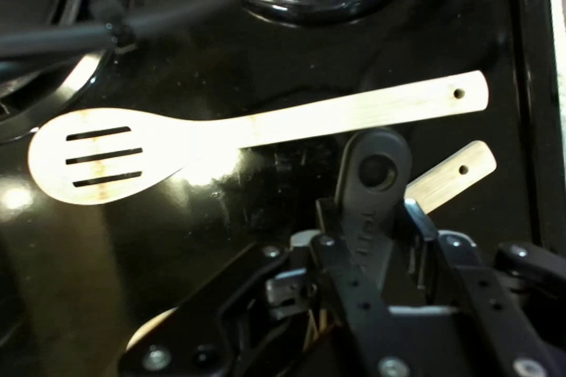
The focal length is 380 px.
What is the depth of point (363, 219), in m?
0.167
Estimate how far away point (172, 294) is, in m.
0.271
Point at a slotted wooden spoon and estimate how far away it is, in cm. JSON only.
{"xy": [103, 151], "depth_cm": 24.7}
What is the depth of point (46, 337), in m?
0.268
